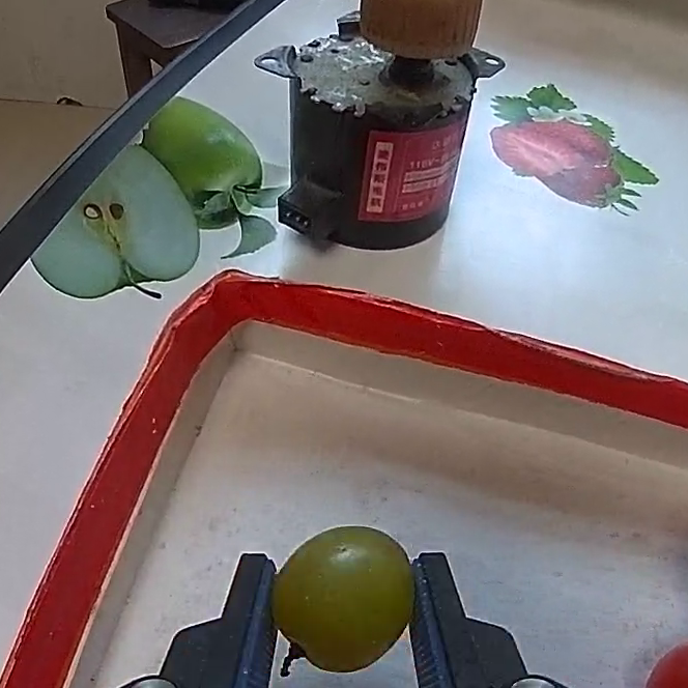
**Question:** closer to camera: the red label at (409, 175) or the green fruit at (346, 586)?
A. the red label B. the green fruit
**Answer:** B

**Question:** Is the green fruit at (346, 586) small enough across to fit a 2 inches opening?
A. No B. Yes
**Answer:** B

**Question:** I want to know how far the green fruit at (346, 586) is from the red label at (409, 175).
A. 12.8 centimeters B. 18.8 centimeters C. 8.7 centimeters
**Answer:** A

